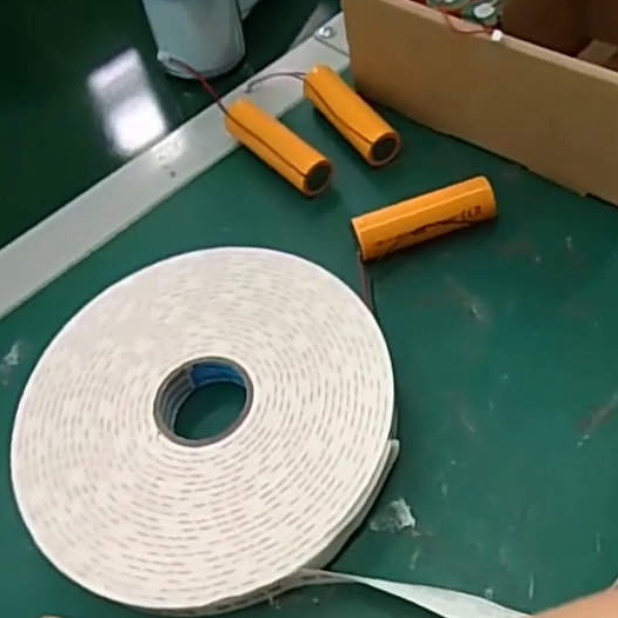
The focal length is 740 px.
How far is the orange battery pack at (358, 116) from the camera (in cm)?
41.7
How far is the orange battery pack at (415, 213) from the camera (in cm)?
36.9
